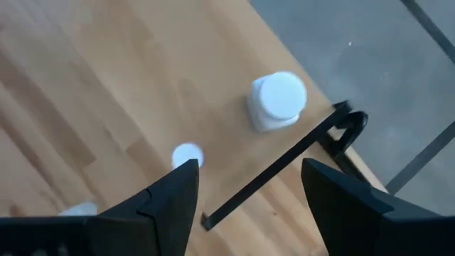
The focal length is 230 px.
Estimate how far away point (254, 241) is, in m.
0.413
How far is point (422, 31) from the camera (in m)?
1.438
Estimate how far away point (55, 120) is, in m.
0.392
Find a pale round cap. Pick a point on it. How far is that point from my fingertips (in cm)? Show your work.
Where the fingertips would meet: at (254, 168), depth ≈ 10.9 cm
Pale round cap: at (281, 97), depth ≈ 18.8 cm
Forward = object depth - fingertip depth = 18.8 - 10.9 = 7.9 cm
Right of the fingertips ≈ 3.0 cm
Down from the fingertips ≈ -4.4 cm
Total distance = √(forward² + right² + down²) = √(7.9² + 3.0² + (-4.4)²) = 9.5 cm
